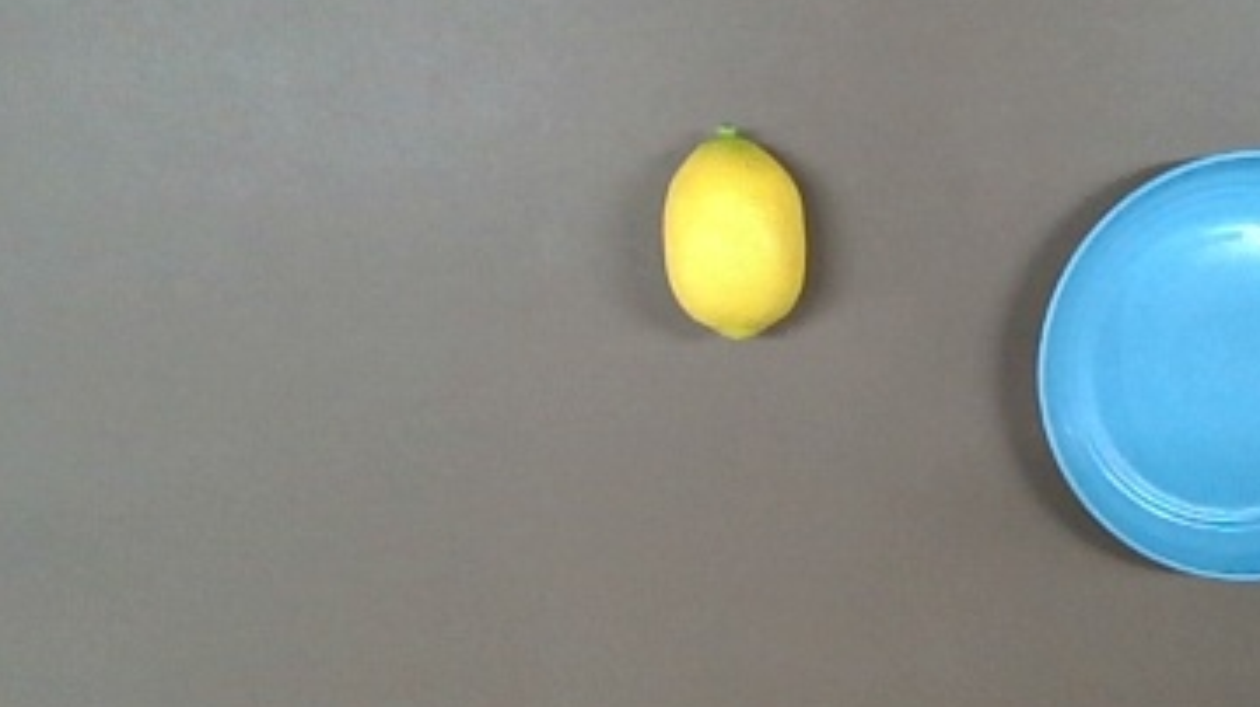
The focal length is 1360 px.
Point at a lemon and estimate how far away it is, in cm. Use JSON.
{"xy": [733, 222], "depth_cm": 57.8}
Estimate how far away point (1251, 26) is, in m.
0.623
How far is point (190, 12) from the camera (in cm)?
62.6
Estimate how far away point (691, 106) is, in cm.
63.0
